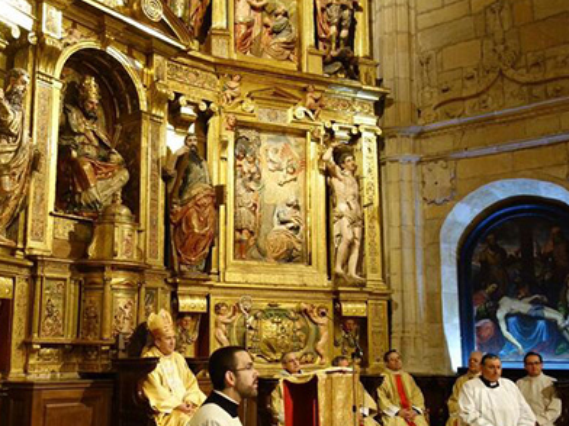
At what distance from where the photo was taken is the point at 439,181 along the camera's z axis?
11.4m

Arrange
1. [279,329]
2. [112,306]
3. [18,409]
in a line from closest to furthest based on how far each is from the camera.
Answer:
[18,409] < [112,306] < [279,329]

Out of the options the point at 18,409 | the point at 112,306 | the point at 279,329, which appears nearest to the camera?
the point at 18,409

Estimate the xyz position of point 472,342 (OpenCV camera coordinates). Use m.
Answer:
(2.91, 2.02, 10.98)

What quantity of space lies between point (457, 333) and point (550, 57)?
438 cm

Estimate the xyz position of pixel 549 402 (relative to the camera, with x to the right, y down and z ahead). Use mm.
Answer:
(3177, 2280, 8542)

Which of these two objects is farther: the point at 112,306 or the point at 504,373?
the point at 504,373

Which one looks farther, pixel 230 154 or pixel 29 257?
pixel 230 154

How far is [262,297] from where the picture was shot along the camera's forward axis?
9.80 m

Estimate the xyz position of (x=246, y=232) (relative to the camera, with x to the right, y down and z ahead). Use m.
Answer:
(-0.56, 0.28, 10.10)

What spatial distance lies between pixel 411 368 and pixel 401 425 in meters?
1.70

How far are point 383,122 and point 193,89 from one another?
139 inches

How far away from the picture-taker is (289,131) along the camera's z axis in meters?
10.8

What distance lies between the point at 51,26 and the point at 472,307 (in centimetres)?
738

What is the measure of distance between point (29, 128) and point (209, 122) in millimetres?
2969

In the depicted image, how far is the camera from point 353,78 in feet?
38.7

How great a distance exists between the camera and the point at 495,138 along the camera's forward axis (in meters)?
10.9

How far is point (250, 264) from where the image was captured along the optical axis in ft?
32.6

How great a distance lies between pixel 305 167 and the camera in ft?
35.4

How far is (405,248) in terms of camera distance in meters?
11.3

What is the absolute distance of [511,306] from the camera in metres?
10.7

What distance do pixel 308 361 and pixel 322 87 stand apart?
4236 millimetres

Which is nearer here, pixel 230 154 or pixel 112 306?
pixel 112 306
